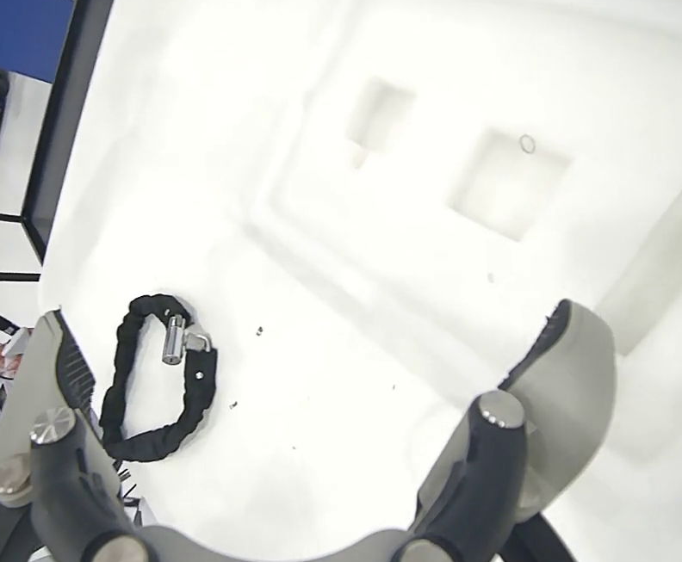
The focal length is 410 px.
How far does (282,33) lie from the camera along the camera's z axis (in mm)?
346

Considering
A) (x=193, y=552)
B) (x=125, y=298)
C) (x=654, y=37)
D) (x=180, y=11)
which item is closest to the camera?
(x=193, y=552)

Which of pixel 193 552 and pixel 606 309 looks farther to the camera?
pixel 606 309

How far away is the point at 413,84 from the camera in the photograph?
25.4 centimetres

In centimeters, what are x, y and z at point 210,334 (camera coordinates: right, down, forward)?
(-13.4, 5.4, 40.4)

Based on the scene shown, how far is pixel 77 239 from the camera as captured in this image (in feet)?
1.854

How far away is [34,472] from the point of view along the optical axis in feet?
0.226

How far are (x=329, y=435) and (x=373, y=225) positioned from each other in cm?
17.1

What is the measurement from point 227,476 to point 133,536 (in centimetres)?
37.6

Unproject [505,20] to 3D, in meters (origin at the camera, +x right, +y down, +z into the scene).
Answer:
(0.086, -0.136, 0.222)

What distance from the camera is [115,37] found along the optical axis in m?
0.503

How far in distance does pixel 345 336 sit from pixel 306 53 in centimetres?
23.0

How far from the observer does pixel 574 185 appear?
0.696ft

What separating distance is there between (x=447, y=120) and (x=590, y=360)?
191 mm

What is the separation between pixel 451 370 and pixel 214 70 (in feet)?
1.161

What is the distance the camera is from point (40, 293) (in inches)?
24.88

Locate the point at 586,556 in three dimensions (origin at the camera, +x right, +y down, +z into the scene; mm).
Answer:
(137, 154, 232)

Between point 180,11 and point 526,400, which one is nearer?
point 526,400

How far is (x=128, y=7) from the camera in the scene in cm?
48.3

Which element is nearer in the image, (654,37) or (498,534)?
(498,534)

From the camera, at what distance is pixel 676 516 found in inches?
8.34

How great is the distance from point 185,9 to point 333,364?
0.401 metres

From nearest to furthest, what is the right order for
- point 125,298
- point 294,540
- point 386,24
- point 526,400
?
point 526,400 < point 386,24 < point 294,540 < point 125,298
